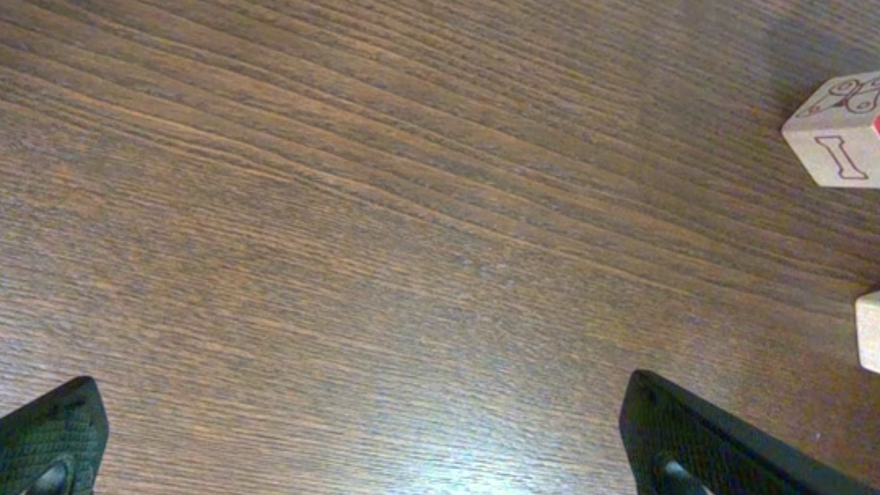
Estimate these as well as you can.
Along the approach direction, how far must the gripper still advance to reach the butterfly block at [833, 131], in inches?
3.9in.

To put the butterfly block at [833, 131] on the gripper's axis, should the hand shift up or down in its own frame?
Up.

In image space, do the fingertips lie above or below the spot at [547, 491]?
Above.

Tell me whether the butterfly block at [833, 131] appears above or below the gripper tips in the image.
Above.

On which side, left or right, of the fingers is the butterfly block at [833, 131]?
Right.

